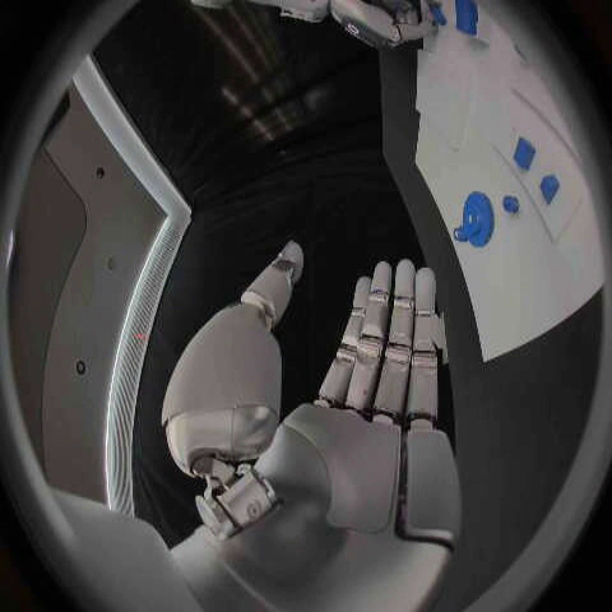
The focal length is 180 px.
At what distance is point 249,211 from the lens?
113.7cm

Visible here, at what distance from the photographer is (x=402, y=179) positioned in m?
0.432

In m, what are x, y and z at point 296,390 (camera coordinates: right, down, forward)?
(-0.045, 0.264, 0.648)

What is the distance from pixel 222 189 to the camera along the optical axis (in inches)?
53.43

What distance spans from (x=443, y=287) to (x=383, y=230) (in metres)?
0.513

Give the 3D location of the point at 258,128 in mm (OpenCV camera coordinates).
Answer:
(-345, -991, 930)

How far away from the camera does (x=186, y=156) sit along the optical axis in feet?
3.539

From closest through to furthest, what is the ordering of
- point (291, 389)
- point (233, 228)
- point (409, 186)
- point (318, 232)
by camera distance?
point (409, 186) < point (291, 389) < point (318, 232) < point (233, 228)

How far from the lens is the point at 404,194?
0.438 metres

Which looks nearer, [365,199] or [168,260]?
[365,199]

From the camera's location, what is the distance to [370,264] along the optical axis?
71.1 cm

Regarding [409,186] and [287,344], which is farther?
[287,344]

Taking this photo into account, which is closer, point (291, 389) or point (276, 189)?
point (291, 389)

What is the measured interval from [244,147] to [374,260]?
1.163 m

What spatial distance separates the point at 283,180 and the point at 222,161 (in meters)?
0.582

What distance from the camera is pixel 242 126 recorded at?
0.917m

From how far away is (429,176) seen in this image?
0.267 meters

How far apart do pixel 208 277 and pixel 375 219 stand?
1064 mm

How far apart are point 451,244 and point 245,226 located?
1.145 meters

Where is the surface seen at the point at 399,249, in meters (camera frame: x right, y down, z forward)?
(0.404, -0.203, 0.686)

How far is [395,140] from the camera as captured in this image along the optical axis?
393 mm

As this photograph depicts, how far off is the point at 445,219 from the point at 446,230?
0.016m

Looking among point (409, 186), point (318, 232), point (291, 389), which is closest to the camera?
point (409, 186)
